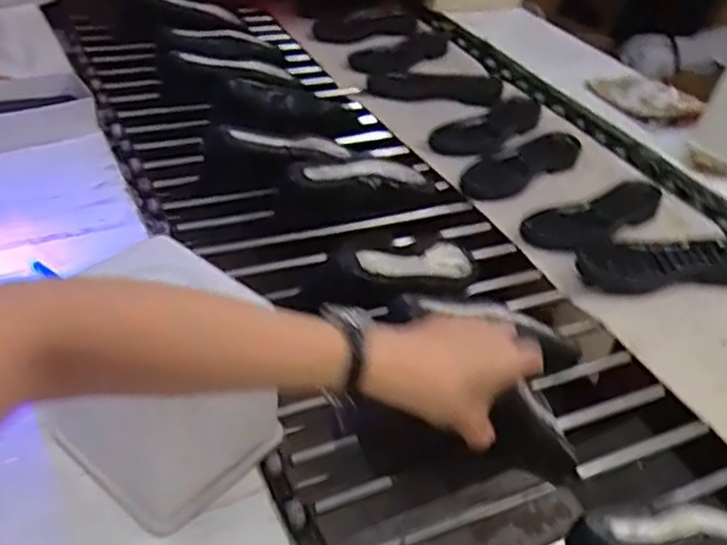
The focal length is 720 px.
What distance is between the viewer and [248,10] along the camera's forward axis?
1624mm

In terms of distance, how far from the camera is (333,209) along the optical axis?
39.31 inches

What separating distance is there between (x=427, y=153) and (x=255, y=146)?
11.27 inches

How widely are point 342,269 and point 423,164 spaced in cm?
45.4

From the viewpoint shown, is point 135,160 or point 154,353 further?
point 135,160

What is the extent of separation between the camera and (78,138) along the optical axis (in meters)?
1.068

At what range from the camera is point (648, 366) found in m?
0.843

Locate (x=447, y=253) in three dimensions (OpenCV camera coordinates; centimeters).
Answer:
(10.3, -2.3, 88.5)

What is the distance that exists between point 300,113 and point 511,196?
37.6 cm

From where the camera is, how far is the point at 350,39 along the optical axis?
1.610m

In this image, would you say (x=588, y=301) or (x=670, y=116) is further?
(x=670, y=116)

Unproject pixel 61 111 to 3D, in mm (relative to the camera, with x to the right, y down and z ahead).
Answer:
(-447, -238, 1059)

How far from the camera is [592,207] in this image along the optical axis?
1.072 meters

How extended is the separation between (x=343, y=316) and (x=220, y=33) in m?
1.144

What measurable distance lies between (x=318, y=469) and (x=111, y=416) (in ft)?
0.790

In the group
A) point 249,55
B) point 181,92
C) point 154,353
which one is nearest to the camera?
point 154,353

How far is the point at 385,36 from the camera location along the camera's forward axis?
64.30 inches

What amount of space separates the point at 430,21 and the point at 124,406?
1391mm

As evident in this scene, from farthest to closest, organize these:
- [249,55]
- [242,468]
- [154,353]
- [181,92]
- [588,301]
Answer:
1. [249,55]
2. [181,92]
3. [588,301]
4. [242,468]
5. [154,353]

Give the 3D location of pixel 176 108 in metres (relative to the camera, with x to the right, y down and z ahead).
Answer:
(-0.319, -0.279, 1.218)

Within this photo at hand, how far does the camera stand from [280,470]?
67.2 centimetres

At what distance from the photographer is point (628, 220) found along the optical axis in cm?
105.0

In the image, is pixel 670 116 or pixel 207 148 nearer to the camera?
pixel 207 148
